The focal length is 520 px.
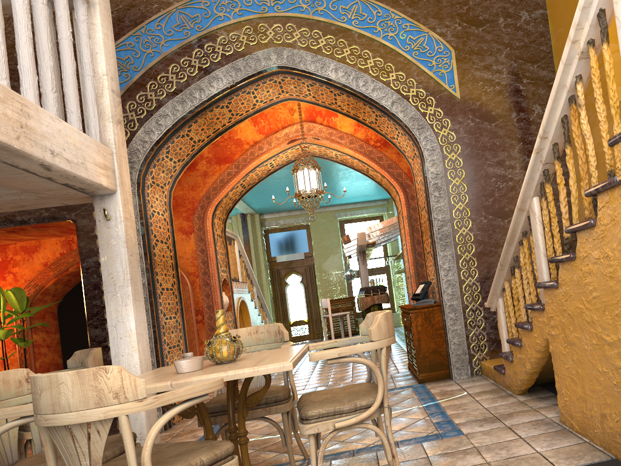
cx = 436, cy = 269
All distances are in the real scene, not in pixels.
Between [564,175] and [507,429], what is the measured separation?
416 centimetres

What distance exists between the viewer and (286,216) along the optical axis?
1737 centimetres

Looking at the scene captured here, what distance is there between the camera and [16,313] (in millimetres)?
8754

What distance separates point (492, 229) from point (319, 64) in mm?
3174

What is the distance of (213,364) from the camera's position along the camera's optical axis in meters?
3.30

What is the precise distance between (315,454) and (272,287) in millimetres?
15000

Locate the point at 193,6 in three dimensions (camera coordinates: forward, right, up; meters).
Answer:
(6.60, -3.14, 3.37)

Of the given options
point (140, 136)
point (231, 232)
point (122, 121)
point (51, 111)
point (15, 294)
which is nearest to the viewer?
point (51, 111)

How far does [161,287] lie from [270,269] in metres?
10.9

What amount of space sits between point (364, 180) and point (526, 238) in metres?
10.2

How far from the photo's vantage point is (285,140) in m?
9.75

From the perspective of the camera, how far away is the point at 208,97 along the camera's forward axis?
6512mm

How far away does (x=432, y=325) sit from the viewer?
6991 millimetres

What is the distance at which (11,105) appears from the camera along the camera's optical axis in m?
3.09

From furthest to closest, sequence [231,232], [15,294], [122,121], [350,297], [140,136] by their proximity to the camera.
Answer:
[350,297], [231,232], [15,294], [140,136], [122,121]

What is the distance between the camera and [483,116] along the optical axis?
715 centimetres

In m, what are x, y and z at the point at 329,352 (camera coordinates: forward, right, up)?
(3.06, -0.62, -0.49)

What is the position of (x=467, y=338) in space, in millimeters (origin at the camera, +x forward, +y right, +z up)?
(6970, 459, -928)

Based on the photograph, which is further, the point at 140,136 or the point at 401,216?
the point at 401,216

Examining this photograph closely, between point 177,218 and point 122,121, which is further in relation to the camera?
point 177,218

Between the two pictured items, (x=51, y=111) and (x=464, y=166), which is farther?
(x=464, y=166)

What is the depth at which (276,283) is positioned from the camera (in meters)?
17.4

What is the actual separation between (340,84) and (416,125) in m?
1.16
